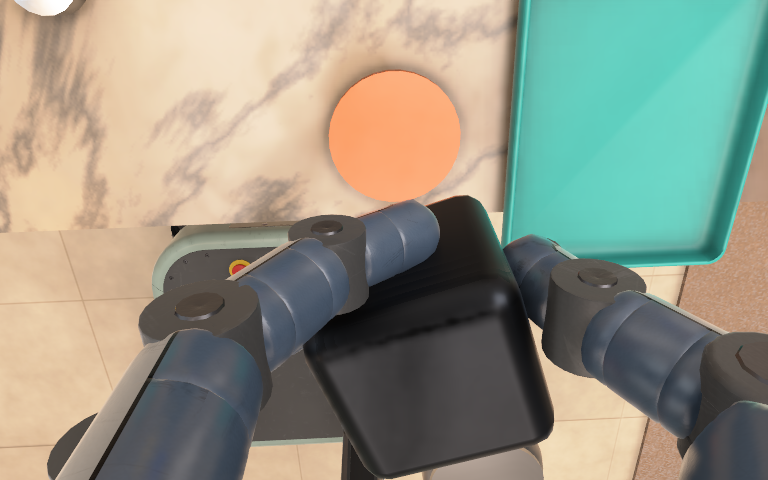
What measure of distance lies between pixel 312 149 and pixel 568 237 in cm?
17.2

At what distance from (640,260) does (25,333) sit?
60.62 inches

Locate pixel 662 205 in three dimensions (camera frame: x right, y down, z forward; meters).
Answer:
(0.176, -0.022, 0.318)

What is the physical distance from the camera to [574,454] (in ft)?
5.265

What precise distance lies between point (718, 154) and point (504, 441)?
10.83 inches

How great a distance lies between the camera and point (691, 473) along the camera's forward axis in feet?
0.216

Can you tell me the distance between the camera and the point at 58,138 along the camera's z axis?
0.292 m

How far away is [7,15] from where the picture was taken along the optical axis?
10.38 inches

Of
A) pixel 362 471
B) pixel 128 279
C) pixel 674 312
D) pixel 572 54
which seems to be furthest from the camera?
pixel 128 279

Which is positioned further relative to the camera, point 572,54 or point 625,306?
point 572,54

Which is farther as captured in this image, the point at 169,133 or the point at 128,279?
the point at 128,279

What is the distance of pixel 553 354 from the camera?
106mm

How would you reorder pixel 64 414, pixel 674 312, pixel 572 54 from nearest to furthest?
1. pixel 674 312
2. pixel 572 54
3. pixel 64 414

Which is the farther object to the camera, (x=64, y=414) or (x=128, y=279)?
(x=64, y=414)

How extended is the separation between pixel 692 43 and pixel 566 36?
71 mm

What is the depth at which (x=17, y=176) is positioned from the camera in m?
0.300

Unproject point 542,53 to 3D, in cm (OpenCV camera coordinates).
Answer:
(8.7, -10.3, 27.7)

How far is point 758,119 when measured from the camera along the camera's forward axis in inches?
11.12

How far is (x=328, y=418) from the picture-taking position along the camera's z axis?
45.88 inches

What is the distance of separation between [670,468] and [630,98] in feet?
5.747

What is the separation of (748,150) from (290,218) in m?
0.274

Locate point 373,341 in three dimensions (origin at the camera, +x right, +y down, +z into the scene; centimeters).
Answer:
(-0.2, 2.1, 10.5)

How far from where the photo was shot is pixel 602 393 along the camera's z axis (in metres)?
1.501
